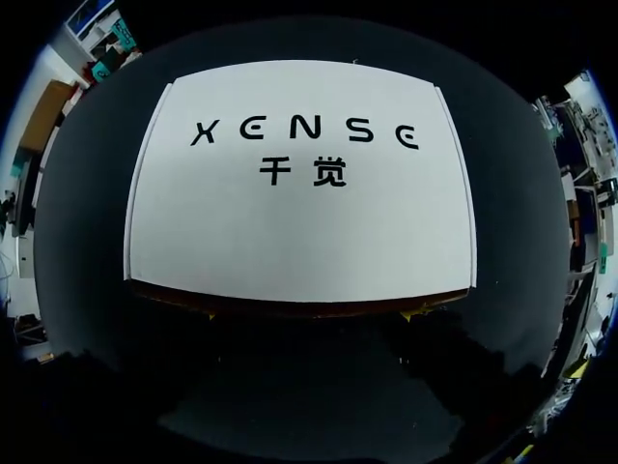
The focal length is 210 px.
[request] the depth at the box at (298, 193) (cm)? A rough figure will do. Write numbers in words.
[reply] Eight centimetres.
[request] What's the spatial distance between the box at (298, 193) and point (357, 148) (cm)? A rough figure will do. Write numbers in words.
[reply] Three centimetres.
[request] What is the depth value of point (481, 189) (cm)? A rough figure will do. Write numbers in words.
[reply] Fourteen centimetres.
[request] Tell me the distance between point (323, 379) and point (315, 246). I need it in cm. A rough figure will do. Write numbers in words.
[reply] Eleven centimetres.
